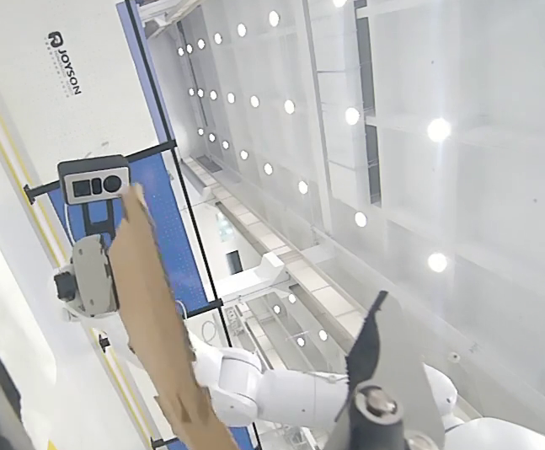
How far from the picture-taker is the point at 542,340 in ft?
14.482

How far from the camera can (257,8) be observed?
6753 mm

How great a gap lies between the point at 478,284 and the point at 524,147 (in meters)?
1.509

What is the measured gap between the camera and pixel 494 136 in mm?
4378

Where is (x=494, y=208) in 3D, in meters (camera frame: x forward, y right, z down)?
(4.562, 2.170, -0.142)

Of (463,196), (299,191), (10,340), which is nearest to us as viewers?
(10,340)

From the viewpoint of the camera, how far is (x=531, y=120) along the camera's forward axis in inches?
160.58

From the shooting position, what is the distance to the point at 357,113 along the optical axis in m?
5.768

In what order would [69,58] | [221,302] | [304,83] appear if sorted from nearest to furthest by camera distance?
[69,58]
[221,302]
[304,83]

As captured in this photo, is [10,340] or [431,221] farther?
[431,221]

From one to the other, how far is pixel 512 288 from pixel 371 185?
219.3cm

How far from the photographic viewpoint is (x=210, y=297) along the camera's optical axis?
3.786 metres

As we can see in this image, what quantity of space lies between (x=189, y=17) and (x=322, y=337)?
6.146 m

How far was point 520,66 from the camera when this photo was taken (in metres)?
4.040

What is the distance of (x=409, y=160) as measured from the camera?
17.222 ft

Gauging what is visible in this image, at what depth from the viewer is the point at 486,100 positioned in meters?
4.360

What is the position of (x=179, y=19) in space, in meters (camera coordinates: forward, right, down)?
(7.662, -1.693, -3.764)

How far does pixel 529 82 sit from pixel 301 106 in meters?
3.177

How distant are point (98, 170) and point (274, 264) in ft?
22.890

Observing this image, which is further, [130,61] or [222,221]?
[222,221]

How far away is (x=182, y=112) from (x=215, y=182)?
148.0 cm

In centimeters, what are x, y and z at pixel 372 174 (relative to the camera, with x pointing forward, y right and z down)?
(601.8, 132.4, -65.7)

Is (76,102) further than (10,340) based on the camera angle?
Yes
